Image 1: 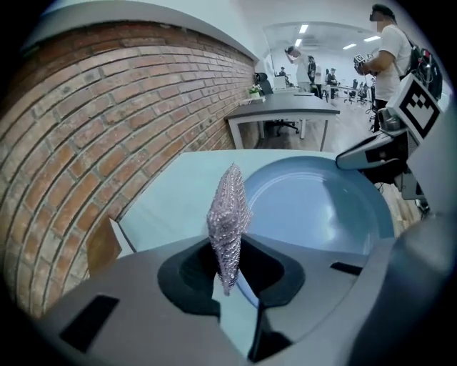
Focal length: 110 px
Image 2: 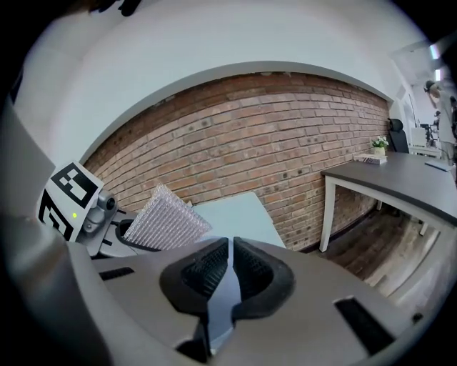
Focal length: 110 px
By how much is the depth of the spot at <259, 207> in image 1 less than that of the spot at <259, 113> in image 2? 0.38 metres.
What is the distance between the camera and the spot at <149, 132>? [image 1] Roughly 0.35 metres.
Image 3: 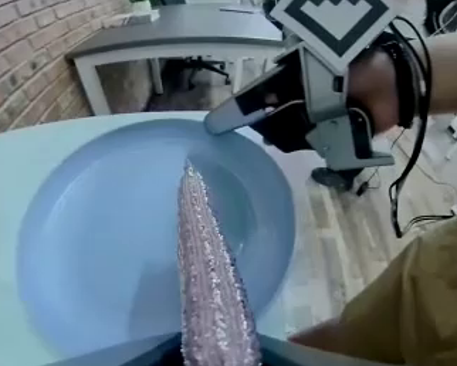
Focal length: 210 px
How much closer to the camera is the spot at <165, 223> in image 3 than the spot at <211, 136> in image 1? 0.49 metres.
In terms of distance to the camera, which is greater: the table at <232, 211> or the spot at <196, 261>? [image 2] The table at <232, 211>.
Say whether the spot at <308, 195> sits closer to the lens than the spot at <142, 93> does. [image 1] Yep.
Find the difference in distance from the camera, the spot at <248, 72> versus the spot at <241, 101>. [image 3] Roughly 2.22 metres.
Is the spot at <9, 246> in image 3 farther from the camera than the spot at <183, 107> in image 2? Nope.
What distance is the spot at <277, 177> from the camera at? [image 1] Roughly 0.20 metres.
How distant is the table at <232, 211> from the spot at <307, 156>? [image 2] Roughly 0.59 metres.
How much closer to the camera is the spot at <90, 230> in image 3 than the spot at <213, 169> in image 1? 0.13 metres.
